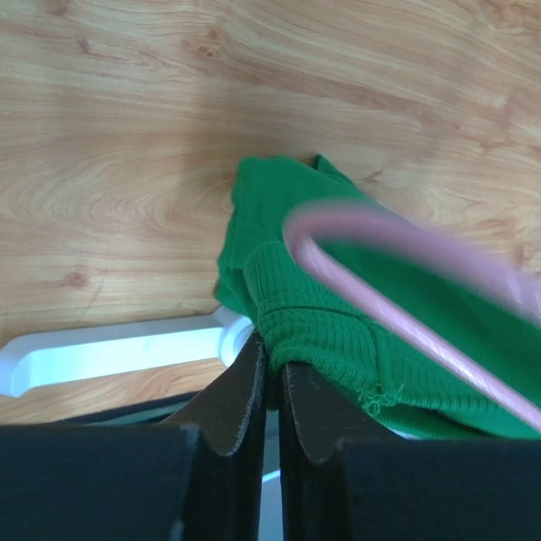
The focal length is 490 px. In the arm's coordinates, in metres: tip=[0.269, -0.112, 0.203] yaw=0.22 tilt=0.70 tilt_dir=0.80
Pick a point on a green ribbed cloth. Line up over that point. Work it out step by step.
Green ribbed cloth: pixel (317, 331)
Where the gripper would land: (87, 171)
Gap right in the picture ≈ -0.002 m
Gap up in the picture ≈ 0.016 m, ignoring height (the point only appears below the landing spot because of the viewpoint)
Picture right, in the arm's axes = (cos(yaw), sin(yaw)) = (cos(0.22), sin(0.22)) = (0.976, 0.218)
Picture up, in the arm's axes = (-sin(yaw), cos(yaw)) = (-0.218, 0.976)
Move = gap right * picture right + gap up * picture up = -0.002 * (0.976, 0.218) + 0.016 * (-0.218, 0.976) = (-0.005, 0.015) m
Target = tip + move = (0.269, -0.112) + (-0.005, 0.015) = (0.264, -0.097) m
Distance to move = sqrt((-0.005)^2 + 0.015^2) = 0.016 m
Lined up already (within 0.02 m)? 0.016 < 0.02, so yes
